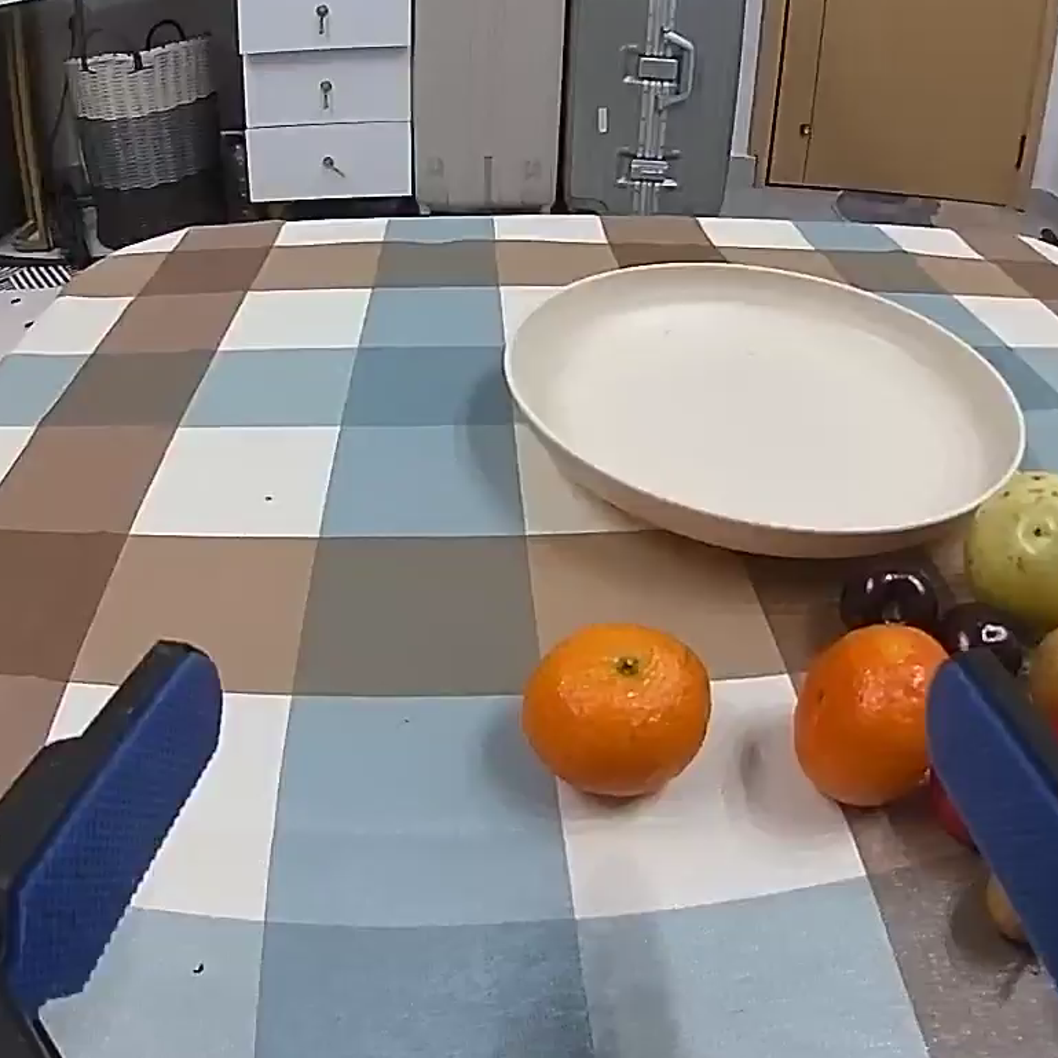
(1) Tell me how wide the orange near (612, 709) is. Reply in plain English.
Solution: I'd put it at 4.1 cm.
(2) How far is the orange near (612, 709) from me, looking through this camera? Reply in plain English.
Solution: Estimated at 16.8 cm.
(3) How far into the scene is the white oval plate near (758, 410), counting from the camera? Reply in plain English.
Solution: The depth is 33.0 cm.
